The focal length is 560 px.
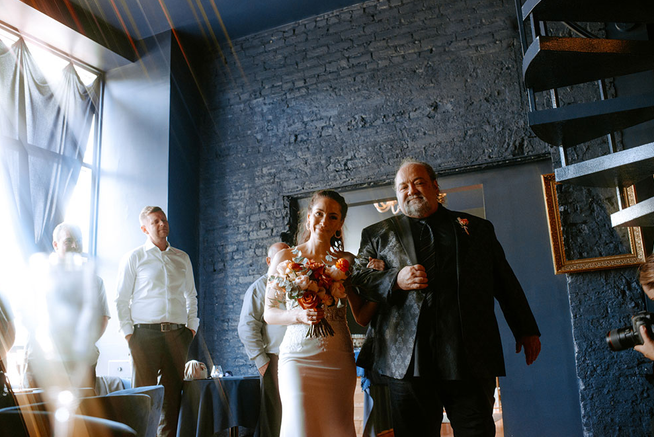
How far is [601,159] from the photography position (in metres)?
3.14

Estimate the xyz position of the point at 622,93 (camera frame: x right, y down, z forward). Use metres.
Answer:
(2.37, -1.00, 4.49)

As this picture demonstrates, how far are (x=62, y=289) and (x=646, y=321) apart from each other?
12.1 feet

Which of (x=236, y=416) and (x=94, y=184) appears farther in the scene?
(x=94, y=184)

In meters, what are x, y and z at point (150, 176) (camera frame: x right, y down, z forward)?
(-1.87, -0.45, 5.94)

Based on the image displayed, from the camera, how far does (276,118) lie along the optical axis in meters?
5.93

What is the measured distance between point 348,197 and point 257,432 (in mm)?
2475

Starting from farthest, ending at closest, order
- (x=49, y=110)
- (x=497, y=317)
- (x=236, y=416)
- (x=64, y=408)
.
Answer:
(x=49, y=110) → (x=497, y=317) → (x=236, y=416) → (x=64, y=408)

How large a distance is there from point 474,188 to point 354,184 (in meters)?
1.12

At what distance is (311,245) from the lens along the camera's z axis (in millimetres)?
2844

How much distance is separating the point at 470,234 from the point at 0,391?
198 centimetres

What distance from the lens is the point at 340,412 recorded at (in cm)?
251

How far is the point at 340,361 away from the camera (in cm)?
259

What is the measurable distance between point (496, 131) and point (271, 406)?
9.85ft

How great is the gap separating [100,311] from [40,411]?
2.29 metres

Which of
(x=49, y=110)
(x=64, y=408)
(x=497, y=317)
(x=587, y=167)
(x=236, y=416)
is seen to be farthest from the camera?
(x=49, y=110)

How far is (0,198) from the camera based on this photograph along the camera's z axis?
5092mm

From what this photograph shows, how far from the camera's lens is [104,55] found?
6140 mm

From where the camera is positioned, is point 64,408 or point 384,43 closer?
point 64,408

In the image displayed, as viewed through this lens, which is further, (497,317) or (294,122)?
(294,122)

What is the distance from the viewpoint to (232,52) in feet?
20.9

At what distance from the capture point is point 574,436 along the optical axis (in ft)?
14.1

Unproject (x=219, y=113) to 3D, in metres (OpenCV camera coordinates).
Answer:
(-1.20, -1.18, 6.30)
